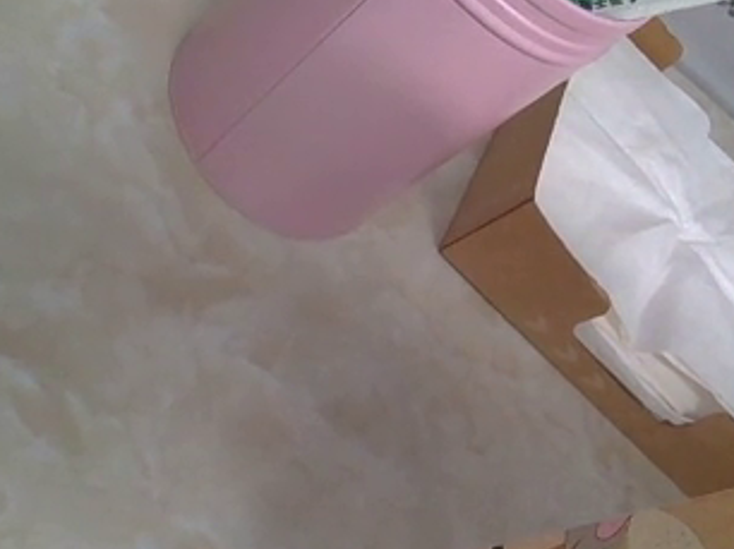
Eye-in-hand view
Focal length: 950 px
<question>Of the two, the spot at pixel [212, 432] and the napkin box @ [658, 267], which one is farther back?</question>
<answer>the napkin box @ [658, 267]</answer>
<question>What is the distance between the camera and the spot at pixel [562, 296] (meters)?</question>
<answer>0.421 meters</answer>
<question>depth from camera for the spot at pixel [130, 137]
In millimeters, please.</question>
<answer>357 millimeters</answer>
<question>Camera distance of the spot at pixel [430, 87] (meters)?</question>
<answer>0.307 meters</answer>
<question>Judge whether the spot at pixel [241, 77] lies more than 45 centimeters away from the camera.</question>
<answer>nope</answer>
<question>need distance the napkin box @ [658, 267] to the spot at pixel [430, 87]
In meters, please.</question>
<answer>0.208 meters</answer>
